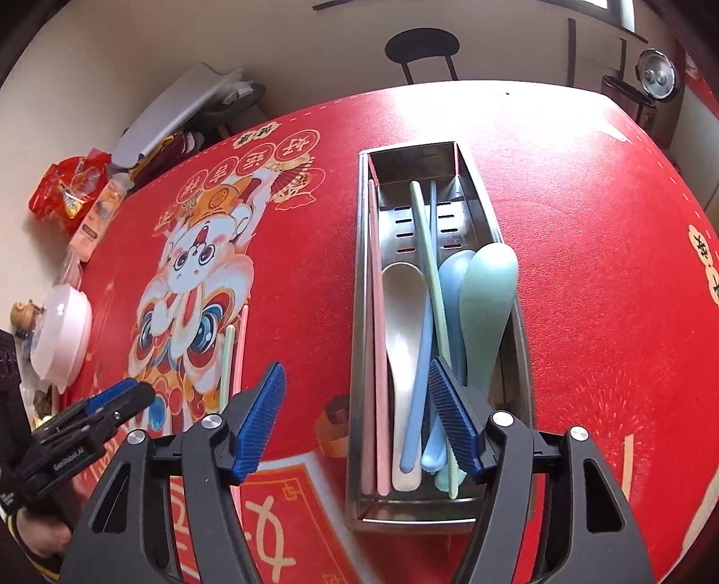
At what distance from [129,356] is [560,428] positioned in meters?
0.453

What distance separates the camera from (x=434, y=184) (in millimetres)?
221

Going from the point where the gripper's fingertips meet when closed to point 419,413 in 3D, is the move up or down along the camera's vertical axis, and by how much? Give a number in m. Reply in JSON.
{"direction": "down", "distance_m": 0.025}

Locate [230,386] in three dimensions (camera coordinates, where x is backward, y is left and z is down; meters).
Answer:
(-0.211, 0.105, 0.074)

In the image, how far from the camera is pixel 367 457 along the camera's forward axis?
0.429 ft

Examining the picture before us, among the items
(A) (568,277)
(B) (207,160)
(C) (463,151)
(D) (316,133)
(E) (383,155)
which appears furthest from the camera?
(B) (207,160)

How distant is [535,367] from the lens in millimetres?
151

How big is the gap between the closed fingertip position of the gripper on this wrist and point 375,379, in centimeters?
3.3

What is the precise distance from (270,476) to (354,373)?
0.112 meters

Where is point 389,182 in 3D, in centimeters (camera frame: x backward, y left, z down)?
(-25.3, -3.5, -11.4)

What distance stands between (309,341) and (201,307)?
140 mm

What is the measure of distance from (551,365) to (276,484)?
0.689 feet

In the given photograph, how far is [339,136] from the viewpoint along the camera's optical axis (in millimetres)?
333

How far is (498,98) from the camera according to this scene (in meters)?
0.295

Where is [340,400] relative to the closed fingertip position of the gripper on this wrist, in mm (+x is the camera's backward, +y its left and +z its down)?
(-53, 10, 33)

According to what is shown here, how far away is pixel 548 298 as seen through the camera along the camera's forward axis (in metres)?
0.167

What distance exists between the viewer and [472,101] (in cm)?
30.3

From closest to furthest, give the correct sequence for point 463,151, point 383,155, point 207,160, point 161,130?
1. point 463,151
2. point 383,155
3. point 207,160
4. point 161,130

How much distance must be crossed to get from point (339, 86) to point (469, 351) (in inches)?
47.32

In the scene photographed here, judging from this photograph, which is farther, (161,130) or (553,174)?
(161,130)

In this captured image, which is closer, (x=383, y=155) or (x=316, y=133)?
(x=383, y=155)

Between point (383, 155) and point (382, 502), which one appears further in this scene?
point (383, 155)

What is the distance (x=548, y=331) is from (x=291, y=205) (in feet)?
0.896

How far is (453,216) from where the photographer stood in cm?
22.0

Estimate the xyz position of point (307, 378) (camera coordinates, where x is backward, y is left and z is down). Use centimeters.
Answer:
(-19.6, 3.4, 5.8)

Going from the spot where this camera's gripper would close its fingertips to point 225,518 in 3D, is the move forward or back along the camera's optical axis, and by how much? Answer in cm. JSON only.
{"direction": "back", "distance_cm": 8.9}

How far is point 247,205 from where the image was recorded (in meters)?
0.317
